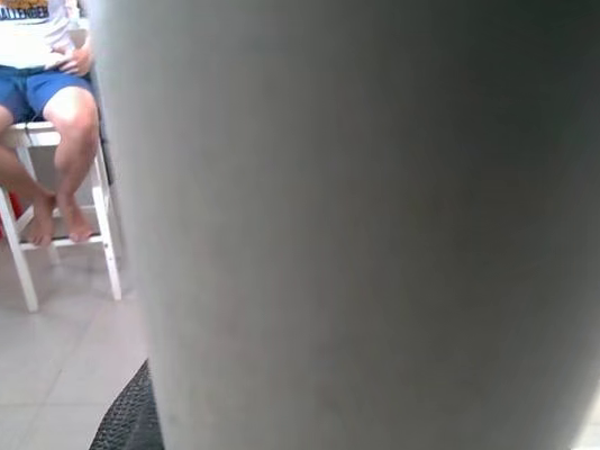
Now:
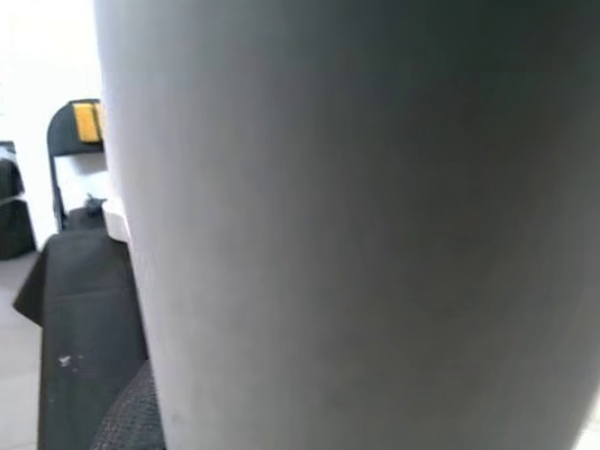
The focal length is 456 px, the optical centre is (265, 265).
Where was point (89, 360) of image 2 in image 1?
hidden
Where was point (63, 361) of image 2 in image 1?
hidden
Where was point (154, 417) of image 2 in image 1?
on the gripper
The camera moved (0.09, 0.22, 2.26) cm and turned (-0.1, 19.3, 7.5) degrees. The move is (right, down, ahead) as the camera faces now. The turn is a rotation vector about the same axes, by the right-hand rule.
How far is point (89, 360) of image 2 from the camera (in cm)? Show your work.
In image 1: hidden, so can't triangulate
Depth by eye ≈ 33.3 cm
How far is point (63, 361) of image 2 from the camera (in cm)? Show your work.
In image 1: hidden, so can't triangulate
Depth by eye ≈ 32.8 cm
